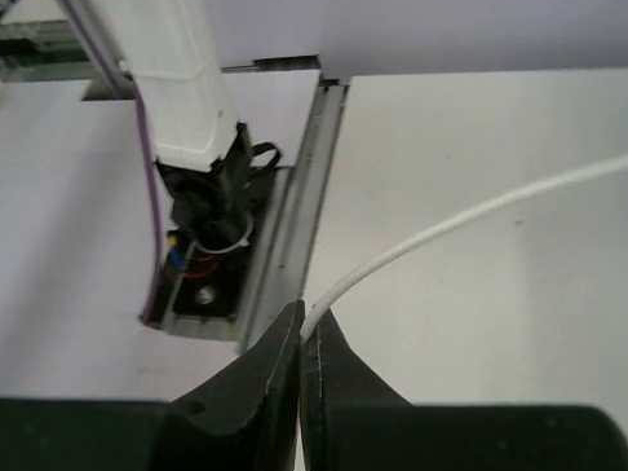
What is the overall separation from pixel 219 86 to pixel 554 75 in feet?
1.469

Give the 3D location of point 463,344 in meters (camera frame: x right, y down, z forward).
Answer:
(0.133, 0.097, 0.442)

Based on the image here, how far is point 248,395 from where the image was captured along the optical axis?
8.1 centimetres

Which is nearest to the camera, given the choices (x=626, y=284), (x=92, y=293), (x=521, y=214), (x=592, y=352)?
(x=592, y=352)

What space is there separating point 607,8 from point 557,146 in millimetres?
193

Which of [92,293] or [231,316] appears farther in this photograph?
[92,293]

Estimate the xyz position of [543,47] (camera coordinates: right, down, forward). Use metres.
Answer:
(0.298, -0.244, 0.656)

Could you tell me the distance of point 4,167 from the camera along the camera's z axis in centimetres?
72.5

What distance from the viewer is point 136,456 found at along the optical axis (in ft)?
0.107

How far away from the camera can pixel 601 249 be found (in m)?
0.473

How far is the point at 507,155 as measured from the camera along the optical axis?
56.6cm

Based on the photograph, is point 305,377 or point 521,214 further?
point 521,214

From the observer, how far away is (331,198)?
0.576 meters

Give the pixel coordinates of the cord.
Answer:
(498, 201)

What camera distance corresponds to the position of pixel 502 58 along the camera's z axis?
67.9 centimetres

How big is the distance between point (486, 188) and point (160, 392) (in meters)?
0.391

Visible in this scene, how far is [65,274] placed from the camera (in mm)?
582

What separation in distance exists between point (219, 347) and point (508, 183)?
348 mm
